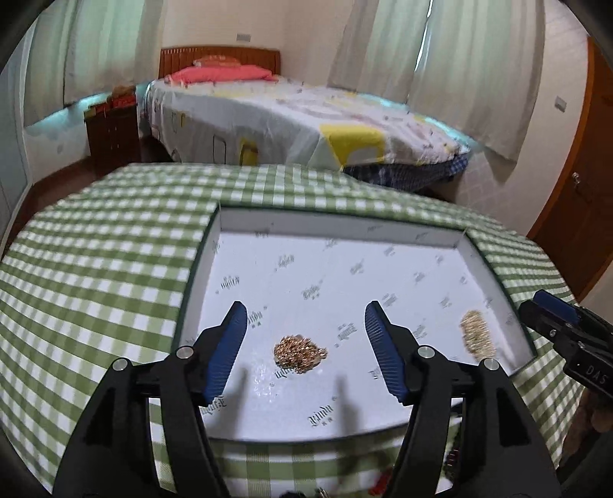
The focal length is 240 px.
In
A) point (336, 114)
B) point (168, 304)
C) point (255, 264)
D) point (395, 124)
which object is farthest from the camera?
point (395, 124)

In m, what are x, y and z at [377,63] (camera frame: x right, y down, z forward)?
(0.549, -1.426, 1.362)

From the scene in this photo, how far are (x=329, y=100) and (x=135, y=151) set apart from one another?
1.608m

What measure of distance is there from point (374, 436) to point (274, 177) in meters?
0.361

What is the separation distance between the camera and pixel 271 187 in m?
0.336

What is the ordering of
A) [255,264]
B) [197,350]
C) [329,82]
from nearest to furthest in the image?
[197,350]
[255,264]
[329,82]

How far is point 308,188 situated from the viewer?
1.156ft

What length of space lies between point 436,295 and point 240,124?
60.8 cm

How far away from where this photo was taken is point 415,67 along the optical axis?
123.8cm

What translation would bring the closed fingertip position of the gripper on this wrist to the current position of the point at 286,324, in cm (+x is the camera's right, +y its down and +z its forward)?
(-1.7, 2.7, 5.3)

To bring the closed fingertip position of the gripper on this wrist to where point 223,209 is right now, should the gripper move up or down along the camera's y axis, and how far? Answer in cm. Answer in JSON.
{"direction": "up", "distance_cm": 7.4}

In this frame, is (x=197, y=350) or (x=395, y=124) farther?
(x=395, y=124)

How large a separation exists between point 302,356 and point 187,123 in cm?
103.3

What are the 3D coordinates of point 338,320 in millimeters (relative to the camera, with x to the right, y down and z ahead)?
(27, 62, 194)

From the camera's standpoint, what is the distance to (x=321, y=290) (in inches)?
8.44

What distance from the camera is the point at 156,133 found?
49.70 inches

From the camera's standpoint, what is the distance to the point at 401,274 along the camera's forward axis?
24.9 cm

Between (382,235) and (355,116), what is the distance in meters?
0.549

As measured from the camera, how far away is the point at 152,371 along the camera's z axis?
0.063 meters

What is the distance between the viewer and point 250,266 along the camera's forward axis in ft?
0.730

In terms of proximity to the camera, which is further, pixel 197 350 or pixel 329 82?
pixel 329 82

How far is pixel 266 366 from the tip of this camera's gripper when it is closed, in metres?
0.064

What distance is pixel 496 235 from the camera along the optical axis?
1.277ft

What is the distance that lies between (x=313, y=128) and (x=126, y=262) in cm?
39.6

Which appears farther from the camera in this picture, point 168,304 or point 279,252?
point 279,252

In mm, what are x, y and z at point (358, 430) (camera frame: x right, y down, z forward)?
(36, 127, 124)

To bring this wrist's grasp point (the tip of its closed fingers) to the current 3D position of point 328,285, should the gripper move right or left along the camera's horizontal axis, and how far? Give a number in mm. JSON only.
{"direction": "right", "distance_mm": 21}
